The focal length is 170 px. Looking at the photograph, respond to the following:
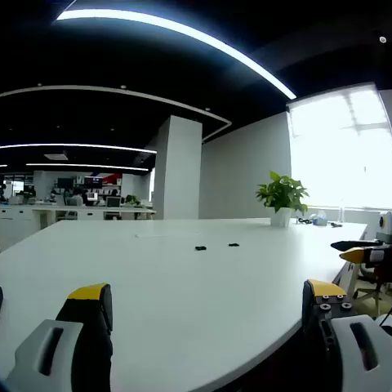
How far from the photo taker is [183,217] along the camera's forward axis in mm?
2915

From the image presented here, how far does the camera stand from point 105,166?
4.59 m

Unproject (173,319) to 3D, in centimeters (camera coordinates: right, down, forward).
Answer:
(-2.7, 14.1, 16.0)

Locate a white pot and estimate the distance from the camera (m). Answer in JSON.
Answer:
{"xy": [281, 219], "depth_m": 1.018}

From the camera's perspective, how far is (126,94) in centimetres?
228.5

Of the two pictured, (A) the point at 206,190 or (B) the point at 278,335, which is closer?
(B) the point at 278,335

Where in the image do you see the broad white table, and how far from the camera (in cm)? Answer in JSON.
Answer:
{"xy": [178, 286], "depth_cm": 25.1}

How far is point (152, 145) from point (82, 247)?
14.025ft

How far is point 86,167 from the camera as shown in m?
4.48

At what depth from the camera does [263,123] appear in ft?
8.87

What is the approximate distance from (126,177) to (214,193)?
275.8 centimetres

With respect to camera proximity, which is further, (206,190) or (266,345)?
(206,190)

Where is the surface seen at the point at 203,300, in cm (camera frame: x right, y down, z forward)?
(1.0, 14.5, 21.0)

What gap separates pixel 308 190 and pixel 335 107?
133.1cm

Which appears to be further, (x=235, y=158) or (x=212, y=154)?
(x=212, y=154)

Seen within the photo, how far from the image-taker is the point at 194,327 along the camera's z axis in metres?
0.15

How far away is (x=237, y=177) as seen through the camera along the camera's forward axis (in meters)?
3.20

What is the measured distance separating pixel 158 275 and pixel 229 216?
307.8 cm

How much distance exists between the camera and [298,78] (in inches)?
68.20
